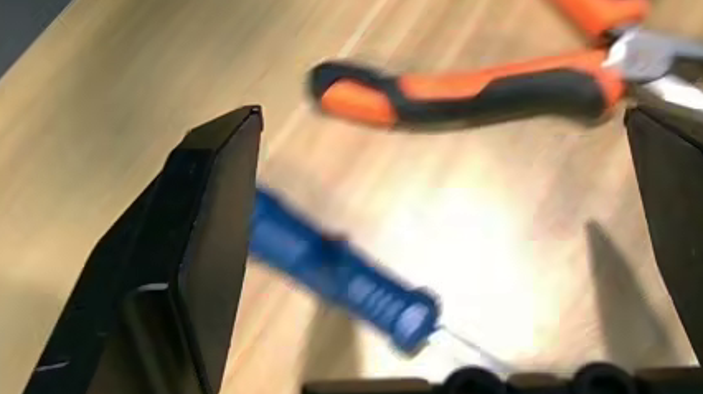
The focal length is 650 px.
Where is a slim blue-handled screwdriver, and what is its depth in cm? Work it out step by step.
Location: (342, 276)
Edge pixels: (356, 319), (387, 271)
Size in pixels = sqrt((387 - 356)^2 + (319 - 271)^2) = 57 px
Actual size ≈ 1.7 cm
Depth = focal length * actual size / size in pixels = 650 * 1.7 / 57 = 19.4 cm
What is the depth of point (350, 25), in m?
0.24
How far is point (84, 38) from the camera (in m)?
0.23
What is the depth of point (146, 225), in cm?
8.8
